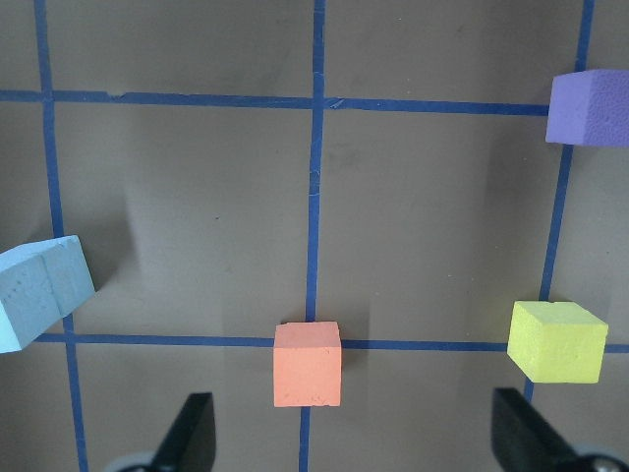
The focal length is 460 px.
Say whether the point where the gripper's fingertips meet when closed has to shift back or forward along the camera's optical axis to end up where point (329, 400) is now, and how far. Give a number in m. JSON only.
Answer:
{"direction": "forward", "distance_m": 0.260}

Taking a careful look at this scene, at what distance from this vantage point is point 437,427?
0.499 m

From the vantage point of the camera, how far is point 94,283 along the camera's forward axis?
1.491 feet

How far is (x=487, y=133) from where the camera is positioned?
1.393 ft

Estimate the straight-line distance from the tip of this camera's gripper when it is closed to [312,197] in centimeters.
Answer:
29.3

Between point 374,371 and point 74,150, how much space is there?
0.366 meters

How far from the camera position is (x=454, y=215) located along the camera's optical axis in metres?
0.443

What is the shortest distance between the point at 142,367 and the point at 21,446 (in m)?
0.172

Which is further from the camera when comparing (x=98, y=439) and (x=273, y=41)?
(x=98, y=439)

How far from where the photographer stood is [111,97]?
1.352 feet

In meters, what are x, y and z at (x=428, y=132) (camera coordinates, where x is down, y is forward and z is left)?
(-0.096, 0.424, -0.104)

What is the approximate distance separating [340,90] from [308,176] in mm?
83

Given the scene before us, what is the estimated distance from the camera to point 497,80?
16.27 inches

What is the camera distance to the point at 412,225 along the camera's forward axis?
0.445 metres

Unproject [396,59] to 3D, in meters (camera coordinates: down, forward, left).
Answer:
(-0.157, 0.408, -0.071)

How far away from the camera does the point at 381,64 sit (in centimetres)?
40.8

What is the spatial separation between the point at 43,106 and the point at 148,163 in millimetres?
105

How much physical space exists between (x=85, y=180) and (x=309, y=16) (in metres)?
0.254

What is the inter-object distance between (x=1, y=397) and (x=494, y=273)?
532 millimetres

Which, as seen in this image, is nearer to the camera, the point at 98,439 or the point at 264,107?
the point at 264,107

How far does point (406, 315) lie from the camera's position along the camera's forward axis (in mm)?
467

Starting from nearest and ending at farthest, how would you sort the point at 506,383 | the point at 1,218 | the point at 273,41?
the point at 273,41
the point at 1,218
the point at 506,383

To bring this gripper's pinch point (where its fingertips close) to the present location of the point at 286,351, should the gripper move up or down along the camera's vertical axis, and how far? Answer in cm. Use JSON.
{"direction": "down", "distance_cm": 4.6}

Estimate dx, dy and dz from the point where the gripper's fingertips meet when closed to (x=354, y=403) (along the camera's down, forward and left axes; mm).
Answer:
(122, 330, -29)

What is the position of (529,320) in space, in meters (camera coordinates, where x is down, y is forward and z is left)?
(0.080, 0.433, -0.202)

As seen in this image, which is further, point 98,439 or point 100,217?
point 98,439

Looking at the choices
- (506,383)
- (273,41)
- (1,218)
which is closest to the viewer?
(273,41)
